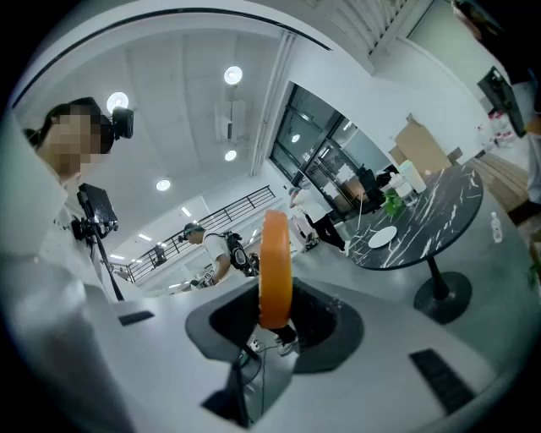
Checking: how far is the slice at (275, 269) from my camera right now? 8.5 centimetres
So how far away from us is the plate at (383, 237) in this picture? 50.1 centimetres
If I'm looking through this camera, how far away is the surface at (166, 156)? 334.5 centimetres
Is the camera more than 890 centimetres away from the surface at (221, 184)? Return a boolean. false
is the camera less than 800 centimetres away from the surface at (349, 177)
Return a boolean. true
